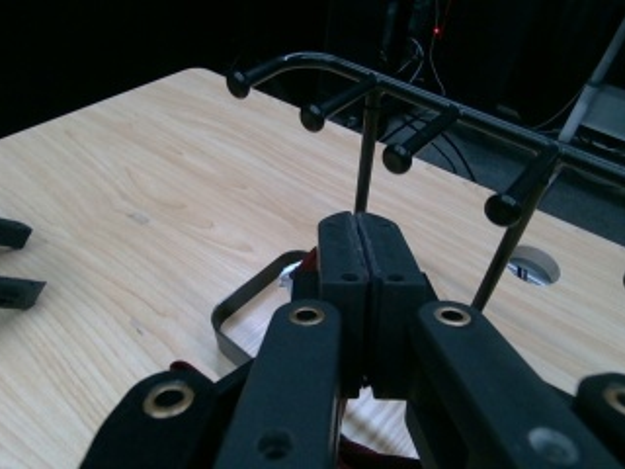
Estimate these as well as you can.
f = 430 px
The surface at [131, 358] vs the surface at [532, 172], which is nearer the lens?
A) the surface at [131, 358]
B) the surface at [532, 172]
B)
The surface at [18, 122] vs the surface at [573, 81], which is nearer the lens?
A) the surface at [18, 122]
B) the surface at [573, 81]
A)
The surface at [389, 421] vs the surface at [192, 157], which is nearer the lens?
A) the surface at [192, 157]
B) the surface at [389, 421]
B)
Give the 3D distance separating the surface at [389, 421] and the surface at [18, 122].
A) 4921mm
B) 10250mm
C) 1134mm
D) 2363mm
C)
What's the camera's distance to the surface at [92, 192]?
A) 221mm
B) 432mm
B)
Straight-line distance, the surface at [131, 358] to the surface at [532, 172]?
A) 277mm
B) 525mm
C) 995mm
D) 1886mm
A)
